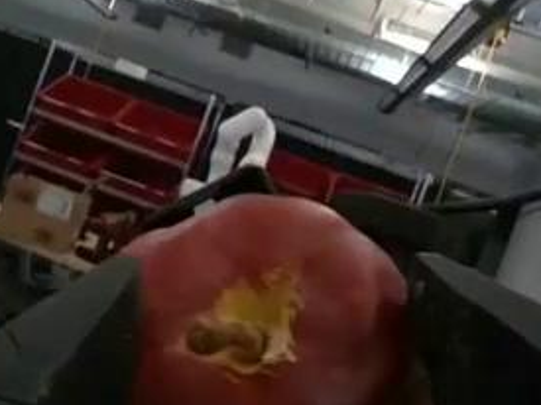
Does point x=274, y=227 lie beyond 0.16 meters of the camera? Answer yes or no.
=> No.
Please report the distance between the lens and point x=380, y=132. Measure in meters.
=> Around 4.68 meters.
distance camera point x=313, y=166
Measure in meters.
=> Around 4.27 meters.
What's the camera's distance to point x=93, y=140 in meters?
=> Around 4.04 meters.
